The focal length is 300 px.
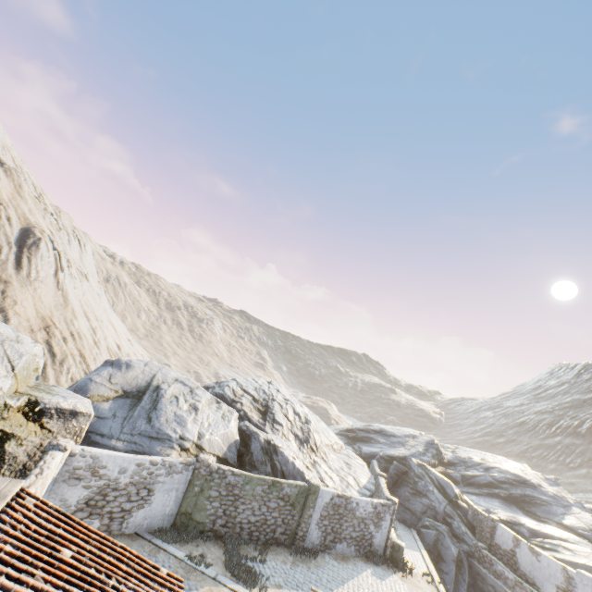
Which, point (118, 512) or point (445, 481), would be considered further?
point (445, 481)

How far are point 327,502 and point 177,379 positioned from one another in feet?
40.3

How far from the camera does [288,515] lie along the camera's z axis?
15570 mm

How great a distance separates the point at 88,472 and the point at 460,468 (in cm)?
3727

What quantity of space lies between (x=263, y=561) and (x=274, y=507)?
2.20 m

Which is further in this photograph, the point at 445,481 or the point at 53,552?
the point at 445,481

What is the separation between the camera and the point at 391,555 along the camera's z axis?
17406 mm

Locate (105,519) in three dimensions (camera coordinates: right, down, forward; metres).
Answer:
(-7.66, 9.00, 11.93)

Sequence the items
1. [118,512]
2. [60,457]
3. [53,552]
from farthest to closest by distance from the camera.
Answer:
[118,512]
[60,457]
[53,552]

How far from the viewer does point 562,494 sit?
104ft

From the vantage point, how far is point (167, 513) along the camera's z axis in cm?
1338

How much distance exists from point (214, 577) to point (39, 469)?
7733 mm

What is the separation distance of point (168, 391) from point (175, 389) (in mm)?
828

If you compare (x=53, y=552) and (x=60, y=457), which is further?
(x=60, y=457)

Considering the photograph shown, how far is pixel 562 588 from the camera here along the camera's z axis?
1778 centimetres

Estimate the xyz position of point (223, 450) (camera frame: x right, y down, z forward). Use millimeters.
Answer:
(-4235, 8984, 17266)

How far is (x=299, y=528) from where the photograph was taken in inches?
615

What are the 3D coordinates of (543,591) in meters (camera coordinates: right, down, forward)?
(15.52, 18.53, 18.56)

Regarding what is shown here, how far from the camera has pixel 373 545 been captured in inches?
686

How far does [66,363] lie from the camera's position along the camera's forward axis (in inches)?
1065

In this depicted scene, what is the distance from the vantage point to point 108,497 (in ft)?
39.3

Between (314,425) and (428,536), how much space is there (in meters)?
11.5

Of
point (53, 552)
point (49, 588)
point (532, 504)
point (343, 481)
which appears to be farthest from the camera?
point (532, 504)
